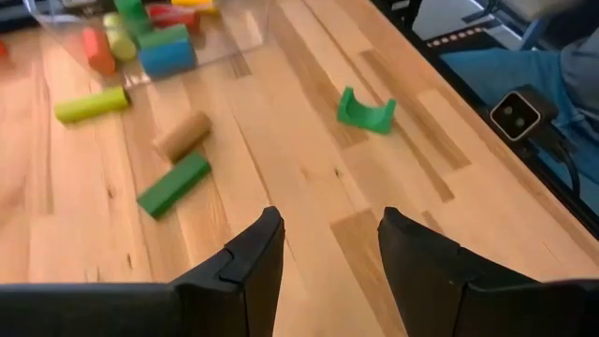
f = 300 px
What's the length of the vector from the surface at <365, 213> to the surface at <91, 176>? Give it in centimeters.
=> 28.6 cm
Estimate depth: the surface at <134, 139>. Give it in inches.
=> 13.3 in
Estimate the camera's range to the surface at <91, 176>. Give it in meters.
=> 0.314 m
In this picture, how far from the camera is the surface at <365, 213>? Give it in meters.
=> 0.299 m
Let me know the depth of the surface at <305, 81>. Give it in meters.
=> 0.390 m
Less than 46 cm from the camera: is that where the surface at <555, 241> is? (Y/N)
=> Y
